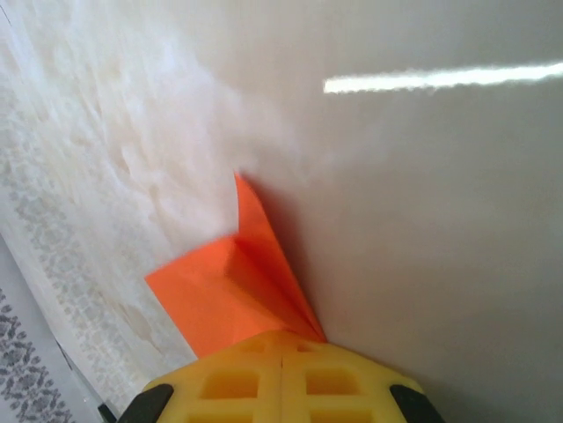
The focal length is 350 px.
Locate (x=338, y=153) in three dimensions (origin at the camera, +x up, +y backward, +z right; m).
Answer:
(0.010, -0.059, 0.010)

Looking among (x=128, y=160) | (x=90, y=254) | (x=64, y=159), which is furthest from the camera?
(x=90, y=254)

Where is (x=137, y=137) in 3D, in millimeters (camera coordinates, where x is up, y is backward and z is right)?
(24, -105, -44)

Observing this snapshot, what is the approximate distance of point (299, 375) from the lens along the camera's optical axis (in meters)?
0.066

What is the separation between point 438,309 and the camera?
0.191ft

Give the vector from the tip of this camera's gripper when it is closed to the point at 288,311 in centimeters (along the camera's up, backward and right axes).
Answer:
(1.3, 1.2, 0.1)

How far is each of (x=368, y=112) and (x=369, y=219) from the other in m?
0.018

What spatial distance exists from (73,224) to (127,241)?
3.05 inches

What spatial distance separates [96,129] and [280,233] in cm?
8.8

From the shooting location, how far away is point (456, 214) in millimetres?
50

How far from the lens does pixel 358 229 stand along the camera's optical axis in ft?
0.205

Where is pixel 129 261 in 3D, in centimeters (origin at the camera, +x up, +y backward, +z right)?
(-2.1, -15.8, -7.0)

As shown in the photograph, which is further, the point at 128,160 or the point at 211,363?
the point at 128,160

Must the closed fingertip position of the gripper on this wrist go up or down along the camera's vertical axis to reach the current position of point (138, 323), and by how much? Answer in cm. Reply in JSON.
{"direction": "down", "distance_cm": 2.5}

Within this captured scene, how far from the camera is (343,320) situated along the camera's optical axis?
0.247 feet

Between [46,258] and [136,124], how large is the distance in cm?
29.7

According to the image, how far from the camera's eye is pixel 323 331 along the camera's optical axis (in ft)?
0.268

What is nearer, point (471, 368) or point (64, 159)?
point (471, 368)

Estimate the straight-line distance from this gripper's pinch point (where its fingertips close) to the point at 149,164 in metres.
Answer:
0.067

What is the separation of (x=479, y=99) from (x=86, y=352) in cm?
47.2

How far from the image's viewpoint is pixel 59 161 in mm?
171

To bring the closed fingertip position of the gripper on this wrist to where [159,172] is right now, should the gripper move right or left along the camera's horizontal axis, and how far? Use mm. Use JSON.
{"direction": "left", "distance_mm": 38}

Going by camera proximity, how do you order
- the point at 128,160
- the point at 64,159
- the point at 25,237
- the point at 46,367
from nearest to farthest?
the point at 128,160 < the point at 64,159 < the point at 25,237 < the point at 46,367

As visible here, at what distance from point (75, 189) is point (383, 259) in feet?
0.542

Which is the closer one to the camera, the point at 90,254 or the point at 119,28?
the point at 119,28

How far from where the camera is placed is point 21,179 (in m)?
0.255

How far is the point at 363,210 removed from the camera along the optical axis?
6.0cm
